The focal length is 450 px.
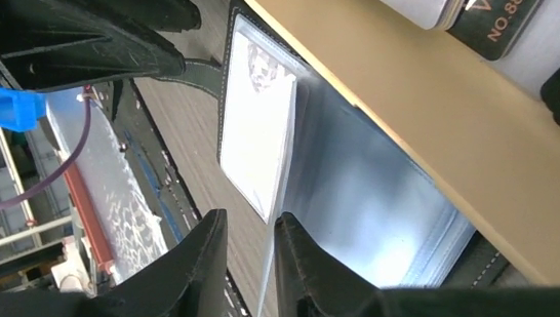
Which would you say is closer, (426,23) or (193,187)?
(426,23)

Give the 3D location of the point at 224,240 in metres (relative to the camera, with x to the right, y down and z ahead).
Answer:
(-0.017, 0.025, 0.133)

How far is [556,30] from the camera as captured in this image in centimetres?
9.5

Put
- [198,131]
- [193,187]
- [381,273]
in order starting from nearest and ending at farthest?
[381,273], [198,131], [193,187]

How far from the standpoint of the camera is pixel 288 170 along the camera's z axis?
20.1 centimetres

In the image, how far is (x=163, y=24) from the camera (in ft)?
0.714

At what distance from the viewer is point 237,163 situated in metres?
0.241

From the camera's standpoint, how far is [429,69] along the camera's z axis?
111 mm

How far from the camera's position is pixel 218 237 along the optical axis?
11.7cm

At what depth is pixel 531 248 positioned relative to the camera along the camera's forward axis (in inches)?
3.18

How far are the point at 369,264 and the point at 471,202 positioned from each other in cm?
9.3

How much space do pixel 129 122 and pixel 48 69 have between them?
21.6 cm

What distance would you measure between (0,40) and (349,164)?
0.157 m

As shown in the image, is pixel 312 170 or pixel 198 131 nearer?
pixel 312 170

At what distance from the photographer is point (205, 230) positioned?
119mm

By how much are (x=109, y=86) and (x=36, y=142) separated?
3.753m

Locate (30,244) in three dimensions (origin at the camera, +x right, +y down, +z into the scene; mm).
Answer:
(-2178, 751, 3727)
